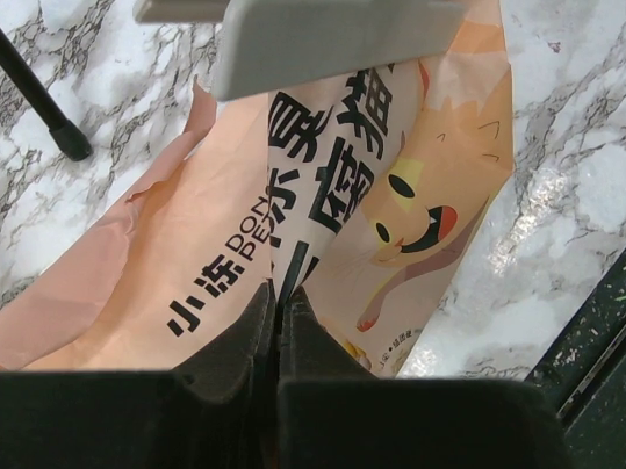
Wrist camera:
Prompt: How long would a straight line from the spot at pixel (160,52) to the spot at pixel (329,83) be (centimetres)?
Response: 22.6cm

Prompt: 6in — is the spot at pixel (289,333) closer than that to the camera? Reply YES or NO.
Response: YES

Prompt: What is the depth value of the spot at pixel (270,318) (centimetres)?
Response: 11.2cm

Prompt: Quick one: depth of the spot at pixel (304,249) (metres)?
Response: 0.127m

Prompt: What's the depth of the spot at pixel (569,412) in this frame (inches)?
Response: 11.2in

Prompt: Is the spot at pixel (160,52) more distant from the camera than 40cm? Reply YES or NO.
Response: NO

